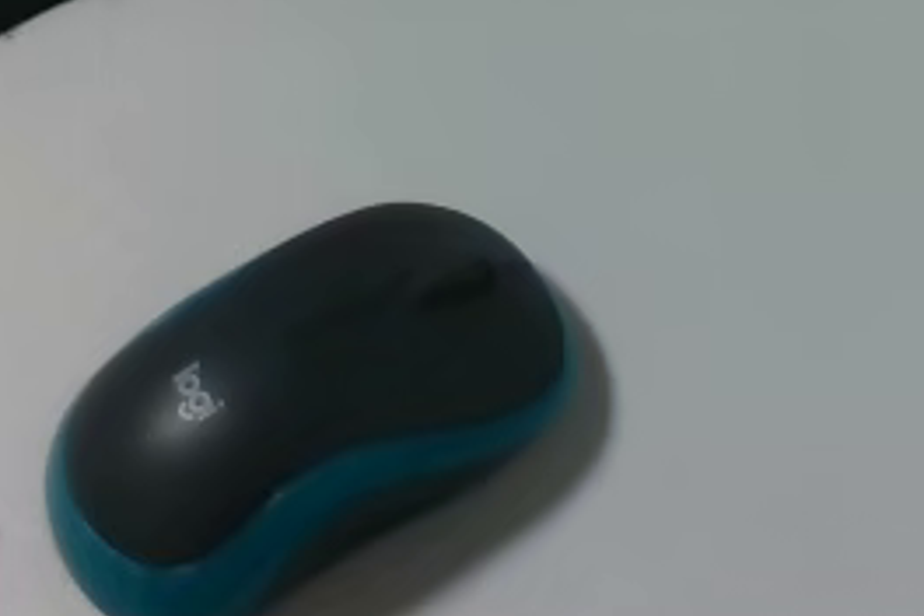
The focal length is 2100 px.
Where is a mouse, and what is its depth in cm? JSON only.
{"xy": [320, 456], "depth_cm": 36.8}
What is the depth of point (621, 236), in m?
0.430
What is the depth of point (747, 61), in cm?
45.4
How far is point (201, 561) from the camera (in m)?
0.365
